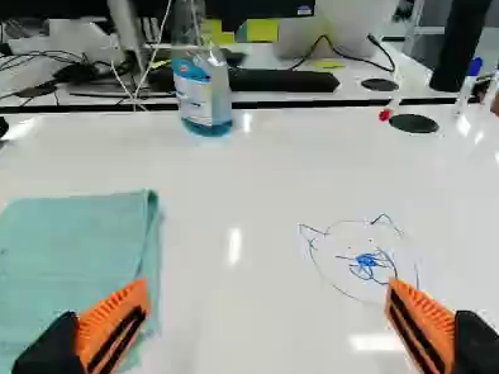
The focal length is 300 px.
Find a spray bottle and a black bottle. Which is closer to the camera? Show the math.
Spray bottle: pixel (202, 80), depth ≈ 48.3 cm
Black bottle: pixel (465, 19), depth ≈ 59.9 cm
Compare the depths: 48.3 < 59.9
Closer: spray bottle
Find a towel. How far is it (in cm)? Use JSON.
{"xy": [38, 280], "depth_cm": 27.3}
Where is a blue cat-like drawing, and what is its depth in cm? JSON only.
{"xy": [362, 264], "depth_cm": 31.2}
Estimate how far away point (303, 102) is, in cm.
66.9
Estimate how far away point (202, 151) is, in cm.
49.7
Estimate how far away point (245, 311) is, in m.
0.27
